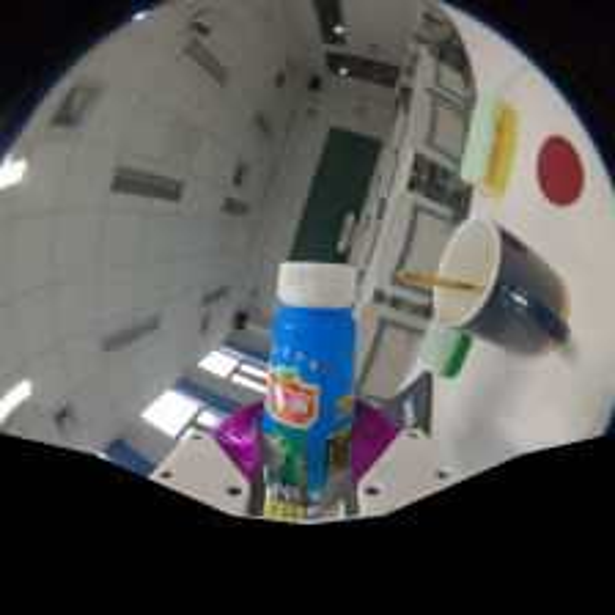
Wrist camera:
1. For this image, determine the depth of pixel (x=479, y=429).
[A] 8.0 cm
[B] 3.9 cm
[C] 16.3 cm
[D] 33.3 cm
C
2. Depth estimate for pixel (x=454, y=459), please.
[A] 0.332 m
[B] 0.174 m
B
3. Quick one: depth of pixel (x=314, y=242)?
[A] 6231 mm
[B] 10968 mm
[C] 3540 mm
A
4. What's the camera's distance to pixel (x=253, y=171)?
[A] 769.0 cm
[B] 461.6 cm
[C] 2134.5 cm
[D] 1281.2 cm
B
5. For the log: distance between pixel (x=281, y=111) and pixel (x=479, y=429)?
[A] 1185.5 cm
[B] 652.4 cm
B
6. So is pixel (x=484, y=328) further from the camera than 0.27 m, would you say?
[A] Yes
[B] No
B
